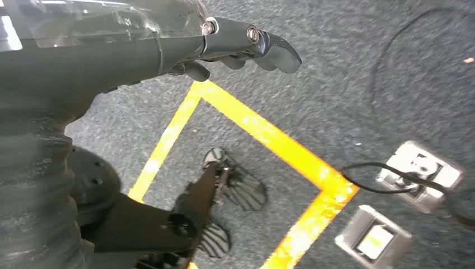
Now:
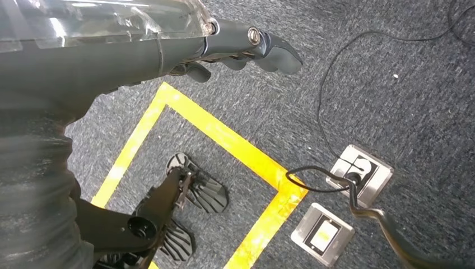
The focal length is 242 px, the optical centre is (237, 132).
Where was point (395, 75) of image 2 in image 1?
[470, 59]
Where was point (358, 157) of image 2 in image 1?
[419, 155]
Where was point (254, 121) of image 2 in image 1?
[295, 115]
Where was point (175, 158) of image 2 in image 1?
[211, 152]
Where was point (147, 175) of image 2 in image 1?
[183, 169]
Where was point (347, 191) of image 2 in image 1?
[406, 194]
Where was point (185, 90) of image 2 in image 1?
[221, 82]
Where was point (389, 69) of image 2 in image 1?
[460, 53]
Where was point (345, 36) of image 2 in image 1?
[403, 16]
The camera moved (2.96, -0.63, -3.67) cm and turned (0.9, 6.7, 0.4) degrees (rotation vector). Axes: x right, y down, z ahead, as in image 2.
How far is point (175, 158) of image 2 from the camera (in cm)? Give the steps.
Match in image 1: (211, 152)
Lens distortion: small
Without the rotation = (211, 152) rotated by (-0.9, -6.7, -0.4) degrees = (182, 157)
Disparity in x = 182 - 175 = 7 px, too small to triangulate
Estimated depth ≈ 77.3 cm
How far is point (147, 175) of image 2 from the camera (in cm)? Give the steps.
Match in image 1: (183, 169)
Lens distortion: small
Without the rotation = (183, 169) rotated by (-0.9, -6.7, -0.4) degrees = (152, 175)
Disparity in x = 152 - 147 = 5 px, too small to triangulate
Estimated depth ≈ 83.1 cm
